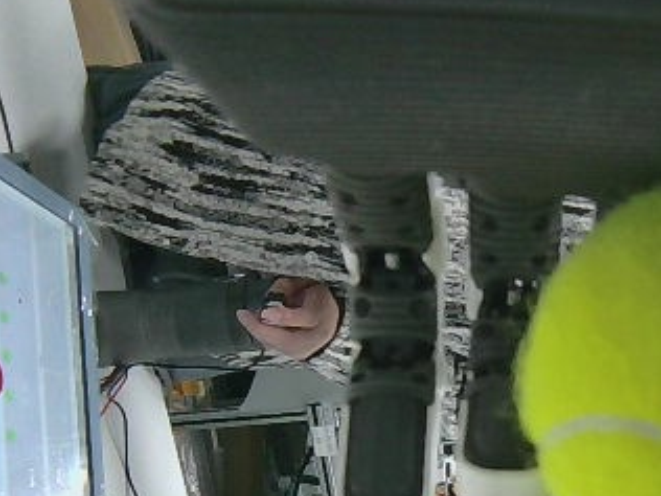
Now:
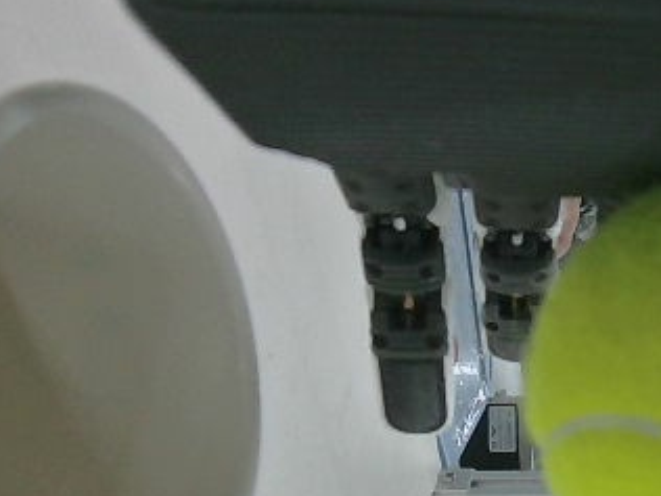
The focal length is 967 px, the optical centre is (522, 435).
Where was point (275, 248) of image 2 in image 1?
out of view
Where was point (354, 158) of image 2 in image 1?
on the gripper
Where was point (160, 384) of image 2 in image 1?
out of view
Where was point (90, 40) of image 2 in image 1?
out of view
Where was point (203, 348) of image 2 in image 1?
out of view
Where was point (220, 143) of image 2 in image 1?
out of view
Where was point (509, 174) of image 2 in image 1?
on the gripper
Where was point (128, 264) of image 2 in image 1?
out of view
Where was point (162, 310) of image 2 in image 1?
out of view
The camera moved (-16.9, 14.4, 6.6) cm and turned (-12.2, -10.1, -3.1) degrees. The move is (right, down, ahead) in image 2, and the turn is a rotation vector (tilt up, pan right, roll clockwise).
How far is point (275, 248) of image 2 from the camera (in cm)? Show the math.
In image 1: out of view, so can't triangulate
Estimated depth ≈ 42.5 cm
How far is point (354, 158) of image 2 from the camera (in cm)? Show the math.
In image 1: it moves with the camera, so can't triangulate
Estimated depth ≈ 9.6 cm
